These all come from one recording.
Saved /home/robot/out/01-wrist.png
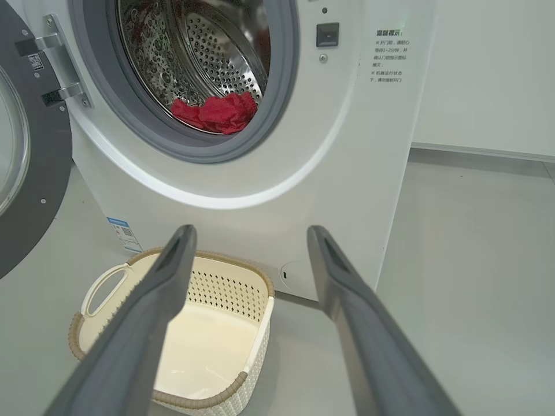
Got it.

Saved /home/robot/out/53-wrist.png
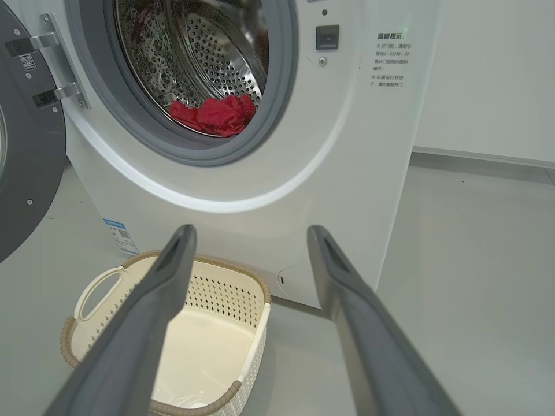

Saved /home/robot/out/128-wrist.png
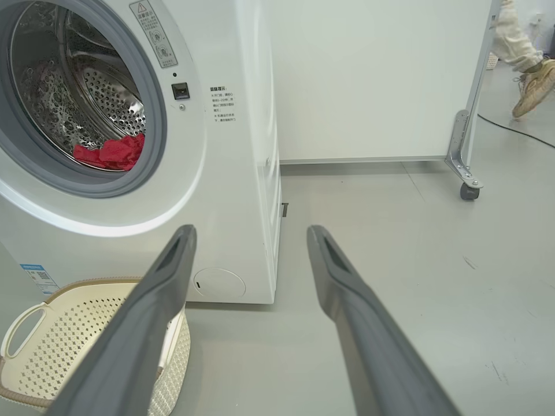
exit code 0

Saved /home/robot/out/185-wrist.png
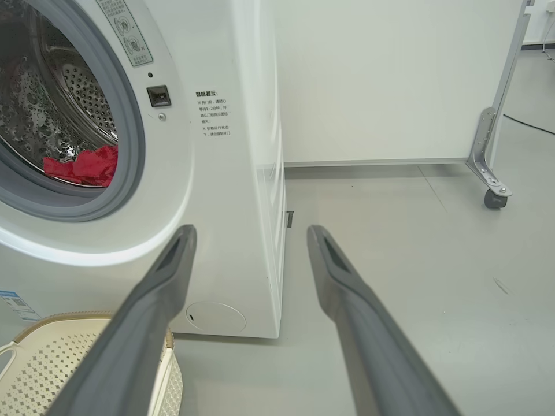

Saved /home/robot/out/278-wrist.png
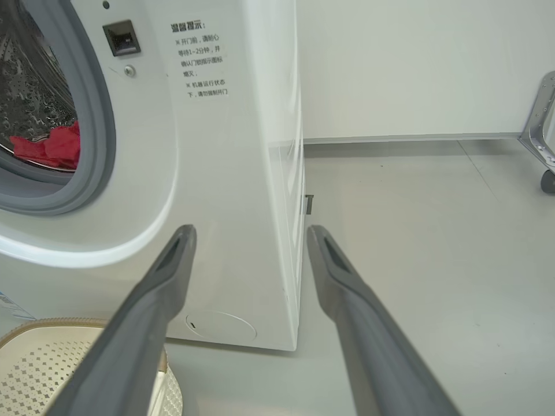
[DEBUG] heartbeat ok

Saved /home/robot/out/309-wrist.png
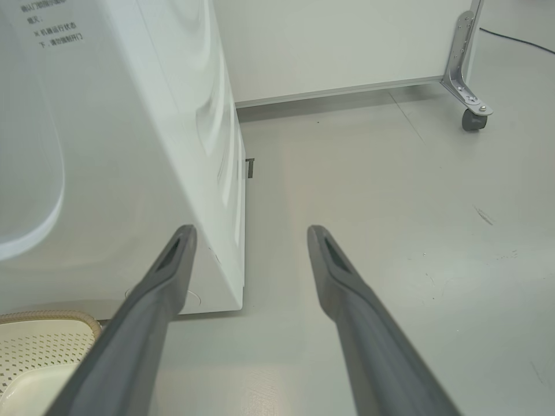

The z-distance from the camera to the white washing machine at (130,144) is 21.2 cm.
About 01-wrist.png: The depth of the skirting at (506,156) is 85.2 cm.
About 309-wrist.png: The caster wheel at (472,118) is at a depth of 71.4 cm.
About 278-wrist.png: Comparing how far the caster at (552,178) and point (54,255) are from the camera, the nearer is point (54,255).
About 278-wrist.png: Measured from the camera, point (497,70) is 69.5 cm away.
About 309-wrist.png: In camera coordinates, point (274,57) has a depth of 73.9 cm.
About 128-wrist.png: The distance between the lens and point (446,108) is 92.4 cm.
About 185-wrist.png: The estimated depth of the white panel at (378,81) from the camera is 80.6 cm.
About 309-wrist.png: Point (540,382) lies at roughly 34.6 cm from the camera.
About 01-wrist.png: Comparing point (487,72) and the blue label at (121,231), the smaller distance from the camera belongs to the blue label at (121,231).
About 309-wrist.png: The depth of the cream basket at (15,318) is 31.5 cm.
